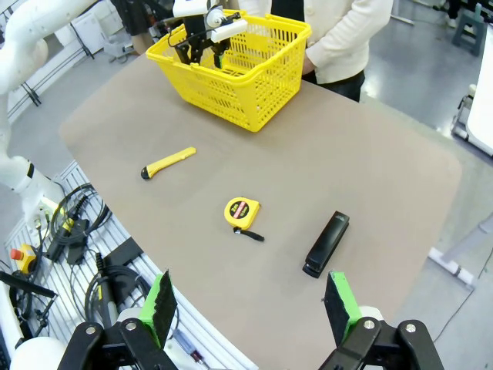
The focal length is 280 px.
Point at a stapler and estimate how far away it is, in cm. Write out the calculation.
Position in the image: (326, 243)
Endpoints: (308, 274), (343, 213)
Apparent size = √((343 - 308)² + (274 - 213)²) = 70 px
Actual size ≈ 12.1 cm
Depth = focal length · actual size / apparent size = 280 · 12.1 / 70 = 48.4 cm
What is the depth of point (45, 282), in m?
0.72
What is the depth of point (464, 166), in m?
1.44
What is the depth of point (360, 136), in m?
0.59
